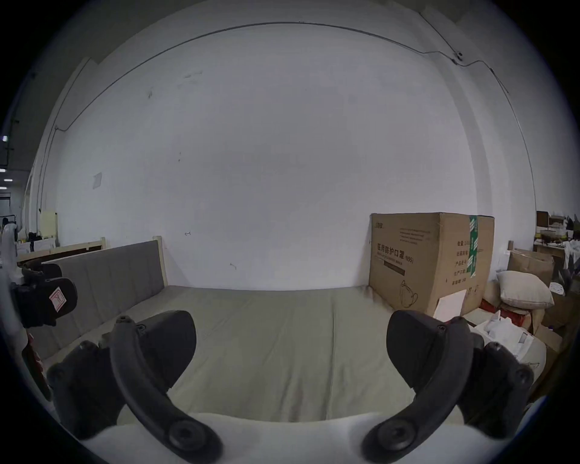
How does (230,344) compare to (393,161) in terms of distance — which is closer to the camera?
(230,344)

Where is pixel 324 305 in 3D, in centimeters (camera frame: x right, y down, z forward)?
(18.8, 39.6, 85.8)

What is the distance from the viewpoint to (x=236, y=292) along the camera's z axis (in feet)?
3.451

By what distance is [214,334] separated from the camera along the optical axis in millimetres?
591

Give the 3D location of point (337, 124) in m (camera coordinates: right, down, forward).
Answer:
(0.332, -0.748, 1.009)

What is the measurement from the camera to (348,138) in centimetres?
102.0

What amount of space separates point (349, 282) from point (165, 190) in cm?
150.5

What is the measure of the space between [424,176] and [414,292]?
0.982 meters

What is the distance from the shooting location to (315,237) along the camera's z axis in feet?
3.553

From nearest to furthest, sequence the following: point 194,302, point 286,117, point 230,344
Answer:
point 230,344 < point 194,302 < point 286,117

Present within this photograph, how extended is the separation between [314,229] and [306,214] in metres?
0.104

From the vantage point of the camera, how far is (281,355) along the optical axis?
19.54 inches

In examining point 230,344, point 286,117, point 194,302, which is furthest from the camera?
point 286,117

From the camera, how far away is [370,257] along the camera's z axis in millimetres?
1096

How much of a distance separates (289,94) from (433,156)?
1.265m

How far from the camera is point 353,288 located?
1.075 meters

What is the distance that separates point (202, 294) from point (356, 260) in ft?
3.452

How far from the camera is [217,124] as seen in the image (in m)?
1.012

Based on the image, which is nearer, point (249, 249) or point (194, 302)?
point (194, 302)

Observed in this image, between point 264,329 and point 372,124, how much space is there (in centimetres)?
144.2

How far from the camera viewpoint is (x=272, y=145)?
40.55 inches

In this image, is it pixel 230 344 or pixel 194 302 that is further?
pixel 194 302

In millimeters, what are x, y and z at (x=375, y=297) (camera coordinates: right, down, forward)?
(513, 388, 899)
